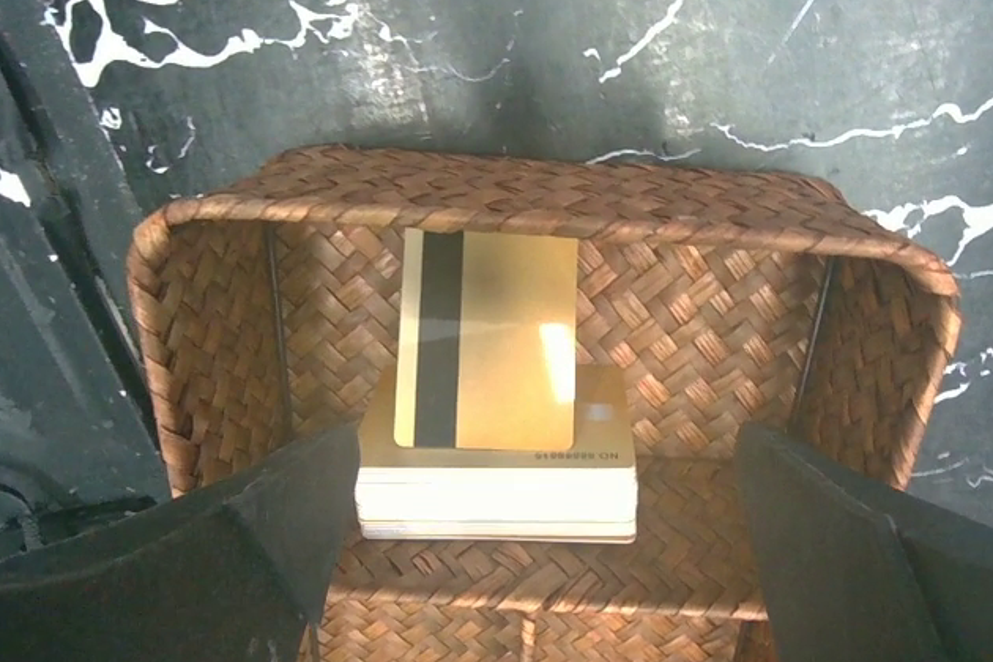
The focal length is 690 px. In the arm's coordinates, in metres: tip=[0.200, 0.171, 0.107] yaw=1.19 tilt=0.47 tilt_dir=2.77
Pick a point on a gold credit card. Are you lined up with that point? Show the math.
Gold credit card: pixel (484, 394)
Spot straight below the gripper: (525, 323)
Offset right in the picture ≈ -0.012 m
Offset up in the picture ≈ -0.019 m
Picture right, in the arm's axes = (cos(yaw), sin(yaw)) = (cos(1.19), sin(1.19)) = (0.372, 0.928)
Picture up, in the arm's axes = (-sin(yaw), cos(yaw)) = (-0.928, 0.372)
Move = offset right × picture right + offset up × picture up = -0.012 × (0.372, 0.928) + (-0.019) × (-0.928, 0.372) = (0.013, -0.018) m
Target = tip + move = (0.200, 0.171) + (0.013, -0.018) = (0.213, 0.153) m
Distance to move = √(0.013² + (-0.018)²) = 0.022 m
Lined up (within 0.02 m)? 0.022 ≥ 0.02, so no
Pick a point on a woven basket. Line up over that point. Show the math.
Woven basket: pixel (771, 316)
Spot straight below the gripper: (525, 323)
Offset right in the picture ≈ 0.084 m
Offset up in the picture ≈ -0.008 m
Picture right, in the arm's axes = (cos(yaw), sin(yaw)) = (cos(1.19), sin(1.19)) = (0.372, 0.928)
Picture up, in the arm's axes = (-sin(yaw), cos(yaw)) = (-0.928, 0.372)
Move = offset right × picture right + offset up × picture up = 0.084 × (0.372, 0.928) + (-0.008) × (-0.928, 0.372) = (0.039, 0.075) m
Target = tip + move = (0.200, 0.171) + (0.039, 0.075) = (0.239, 0.246) m
Distance to move = √(0.039² + 0.075²) = 0.085 m
Already lined up (within 0.02 m)? 0.085 ≥ 0.02, so no
